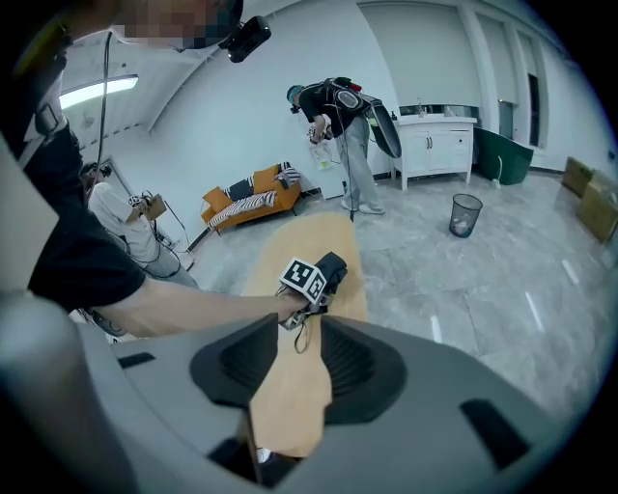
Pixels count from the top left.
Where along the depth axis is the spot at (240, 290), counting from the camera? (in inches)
The camera is 48.4 in from the spot at (240, 290).

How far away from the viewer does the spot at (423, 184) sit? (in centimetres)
Roughly 134.3 cm.

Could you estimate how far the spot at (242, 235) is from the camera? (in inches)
Its depth is about 80.0 in.

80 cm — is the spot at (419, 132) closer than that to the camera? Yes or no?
no

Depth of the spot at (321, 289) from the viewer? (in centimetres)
Roughly 32.8 cm.

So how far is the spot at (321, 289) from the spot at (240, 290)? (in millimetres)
About 1126 mm, straight-line.

